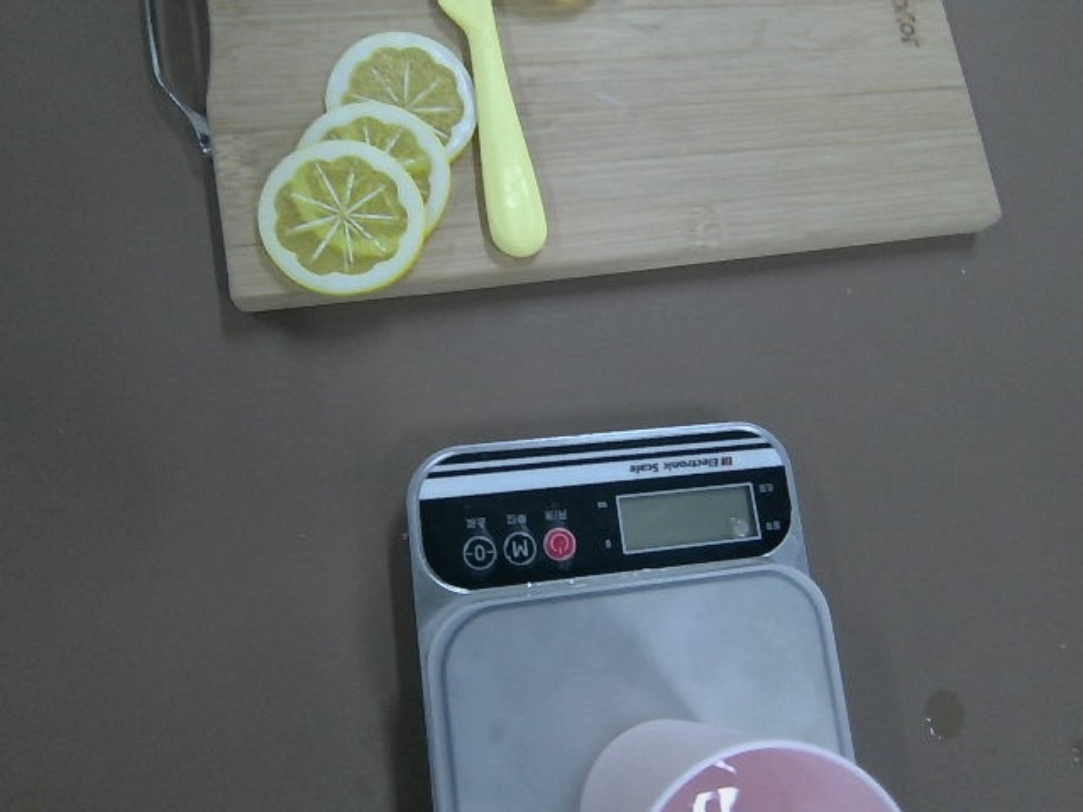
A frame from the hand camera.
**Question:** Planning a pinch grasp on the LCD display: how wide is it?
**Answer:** 2.2 cm.

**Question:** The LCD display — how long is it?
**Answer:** 5.3 cm.

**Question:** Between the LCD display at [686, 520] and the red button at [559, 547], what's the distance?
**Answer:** 4.9 cm.

